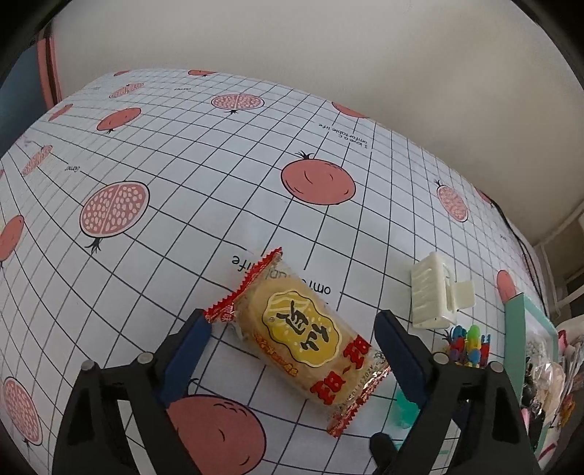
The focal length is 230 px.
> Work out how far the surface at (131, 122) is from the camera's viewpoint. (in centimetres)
19.7 cm
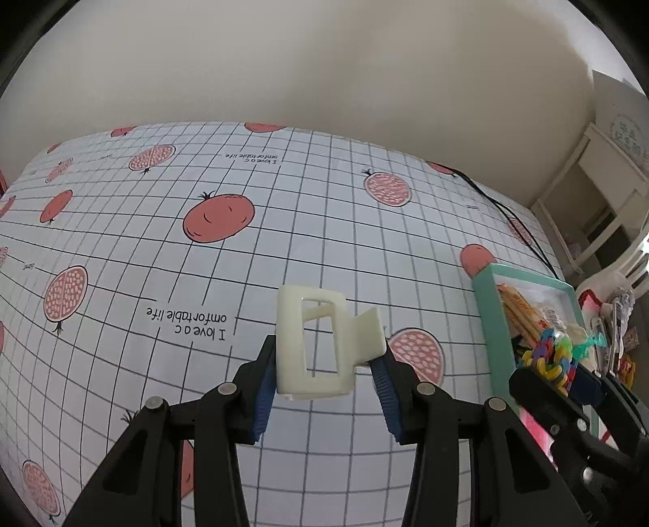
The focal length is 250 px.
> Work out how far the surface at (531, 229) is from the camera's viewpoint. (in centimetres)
34.2 cm
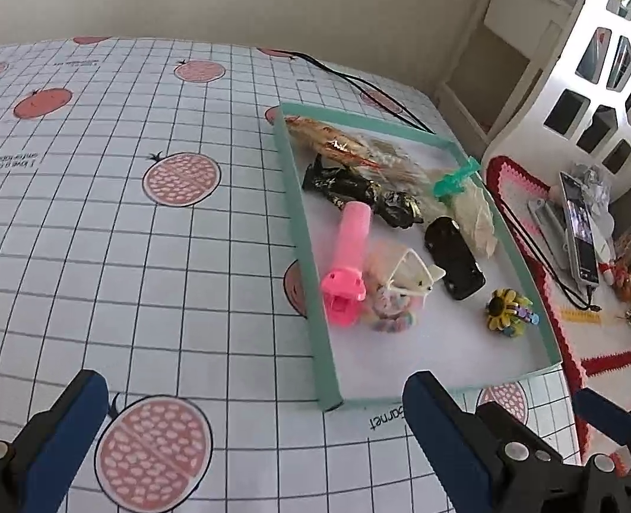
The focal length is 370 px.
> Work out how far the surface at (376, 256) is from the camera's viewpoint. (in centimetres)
25.2 cm
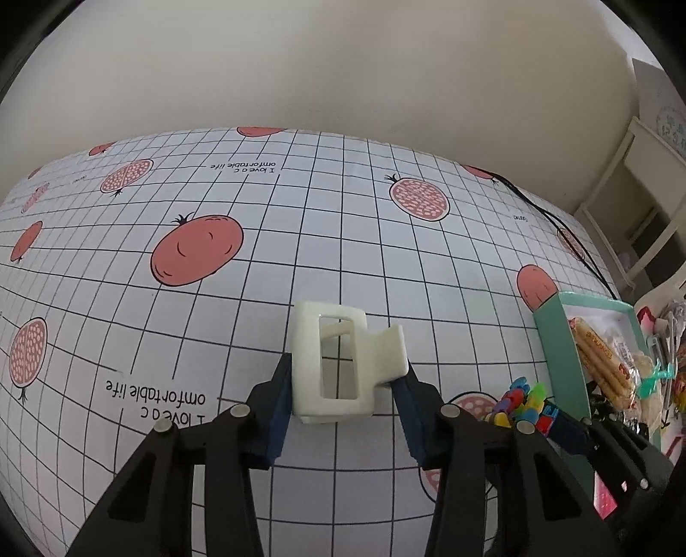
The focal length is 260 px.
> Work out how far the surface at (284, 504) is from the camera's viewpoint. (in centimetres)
9.1 cm
